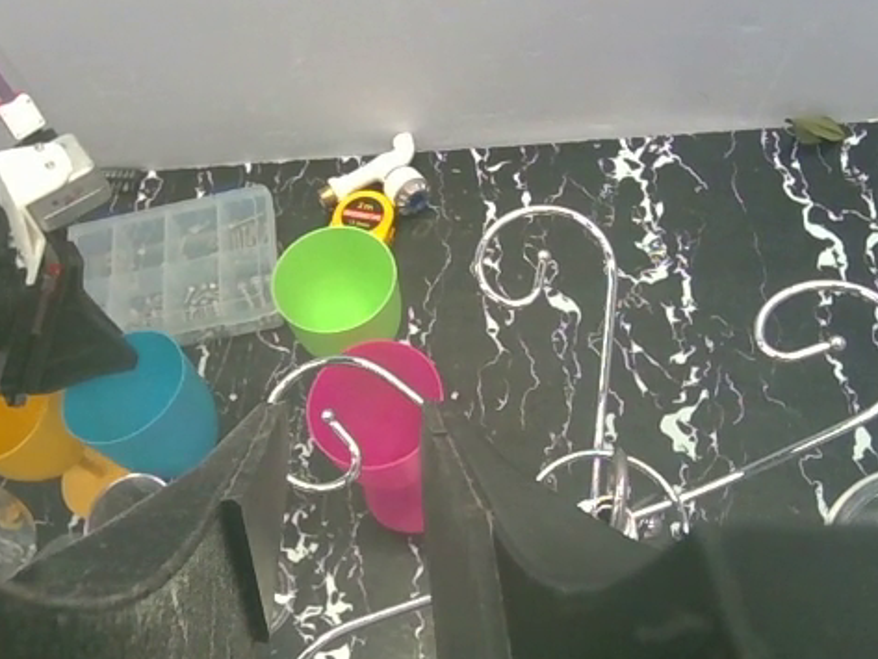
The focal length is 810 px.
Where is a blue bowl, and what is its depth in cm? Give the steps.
Position in the image: (134, 439)
Edge pixels: (102, 454), (194, 370)
Apparent size = √((194 − 102)² + (454 − 370)²) = 125 px
Actual size ≈ 7.6 cm
Depth = focal length × actual size ÷ apparent size = 810 × 7.6 ÷ 125 = 49.2 cm
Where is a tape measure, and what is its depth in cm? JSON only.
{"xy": [375, 206], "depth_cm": 74.3}
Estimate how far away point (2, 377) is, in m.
0.454
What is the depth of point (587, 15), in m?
0.646
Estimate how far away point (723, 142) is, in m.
0.730
